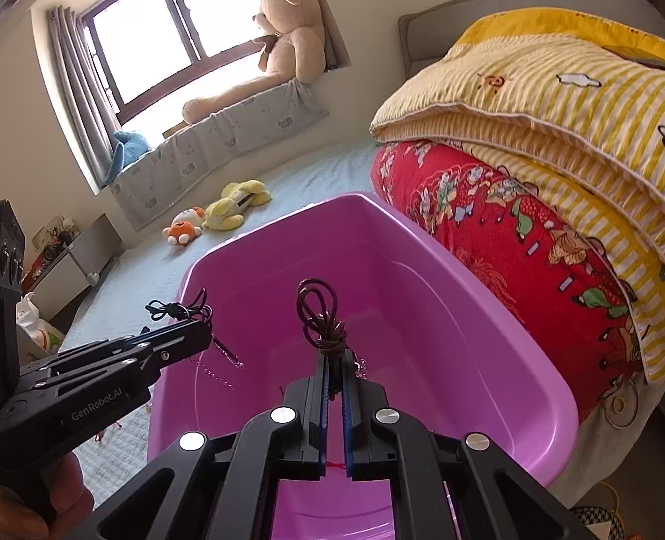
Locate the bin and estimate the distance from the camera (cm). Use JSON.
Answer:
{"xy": [424, 263], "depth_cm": 23.8}

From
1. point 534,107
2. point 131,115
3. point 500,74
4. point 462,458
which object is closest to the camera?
point 462,458

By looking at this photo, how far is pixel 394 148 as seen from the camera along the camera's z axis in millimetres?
482

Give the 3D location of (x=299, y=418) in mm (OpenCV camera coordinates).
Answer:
(-10, 44, 76)

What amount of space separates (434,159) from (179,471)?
0.39m

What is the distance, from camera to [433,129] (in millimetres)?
327

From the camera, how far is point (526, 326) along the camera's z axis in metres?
0.18

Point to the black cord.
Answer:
(176, 309)

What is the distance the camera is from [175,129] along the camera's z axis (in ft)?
4.87

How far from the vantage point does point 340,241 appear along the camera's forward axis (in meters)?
0.38

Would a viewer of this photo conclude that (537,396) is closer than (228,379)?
Yes

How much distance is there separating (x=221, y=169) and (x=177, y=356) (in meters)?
1.35

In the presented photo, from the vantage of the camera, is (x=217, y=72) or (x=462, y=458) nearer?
(x=462, y=458)

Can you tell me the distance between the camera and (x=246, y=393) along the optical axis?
0.32m

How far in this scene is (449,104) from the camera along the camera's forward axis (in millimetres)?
242

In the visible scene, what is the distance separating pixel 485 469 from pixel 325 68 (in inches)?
62.76

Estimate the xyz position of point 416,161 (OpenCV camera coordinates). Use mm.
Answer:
(120, -158, 382)

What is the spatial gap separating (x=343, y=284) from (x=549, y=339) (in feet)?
0.95

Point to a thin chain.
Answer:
(226,352)

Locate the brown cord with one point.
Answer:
(323, 320)

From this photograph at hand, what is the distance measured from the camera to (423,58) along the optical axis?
107.8cm
